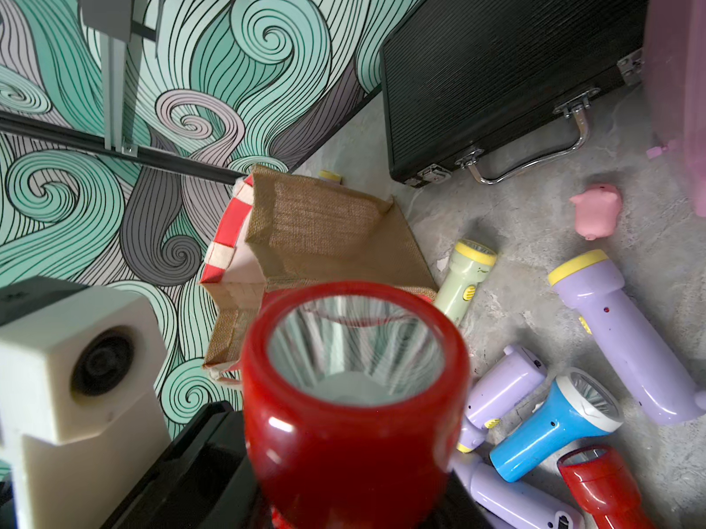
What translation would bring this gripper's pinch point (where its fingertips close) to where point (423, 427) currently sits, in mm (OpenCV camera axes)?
(17, -21, -39)

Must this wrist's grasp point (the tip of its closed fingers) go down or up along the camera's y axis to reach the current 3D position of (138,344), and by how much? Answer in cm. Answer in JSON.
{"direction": "up", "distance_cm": 2.6}

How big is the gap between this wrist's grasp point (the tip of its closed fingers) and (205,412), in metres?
0.074

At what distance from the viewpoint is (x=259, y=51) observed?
19.96 inches

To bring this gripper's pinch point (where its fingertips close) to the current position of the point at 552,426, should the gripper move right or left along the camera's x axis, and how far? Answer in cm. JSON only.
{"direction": "right", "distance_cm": 17.2}

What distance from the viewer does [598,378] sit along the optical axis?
273 mm

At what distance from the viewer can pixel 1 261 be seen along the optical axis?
543mm

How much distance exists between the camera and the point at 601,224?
26.5cm

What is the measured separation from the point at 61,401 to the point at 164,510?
5.5cm

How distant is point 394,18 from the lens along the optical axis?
17.98 inches

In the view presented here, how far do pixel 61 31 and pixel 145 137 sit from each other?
0.281m

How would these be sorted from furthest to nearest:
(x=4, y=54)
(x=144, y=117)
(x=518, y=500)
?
(x=144, y=117), (x=4, y=54), (x=518, y=500)

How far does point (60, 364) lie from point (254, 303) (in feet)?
1.359

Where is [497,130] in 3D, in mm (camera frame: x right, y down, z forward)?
(150, -130, 316)

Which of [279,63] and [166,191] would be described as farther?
[166,191]

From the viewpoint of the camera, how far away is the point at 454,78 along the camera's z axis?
341mm

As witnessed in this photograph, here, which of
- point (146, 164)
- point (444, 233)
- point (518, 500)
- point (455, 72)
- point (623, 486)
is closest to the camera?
point (623, 486)

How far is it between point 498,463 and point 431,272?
0.210m

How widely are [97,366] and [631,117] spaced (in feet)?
1.286

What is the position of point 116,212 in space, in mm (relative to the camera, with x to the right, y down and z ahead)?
(-552, -113, 668)

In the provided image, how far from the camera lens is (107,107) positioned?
1.812ft

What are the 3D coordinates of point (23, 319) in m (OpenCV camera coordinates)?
(-0.086, 0.013, 0.074)

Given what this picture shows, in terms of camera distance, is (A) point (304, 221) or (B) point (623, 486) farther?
(A) point (304, 221)

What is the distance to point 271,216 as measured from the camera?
34.8 cm

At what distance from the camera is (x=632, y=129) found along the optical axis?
26.6cm

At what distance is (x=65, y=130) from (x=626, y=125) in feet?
3.024

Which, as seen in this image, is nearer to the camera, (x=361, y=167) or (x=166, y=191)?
(x=361, y=167)
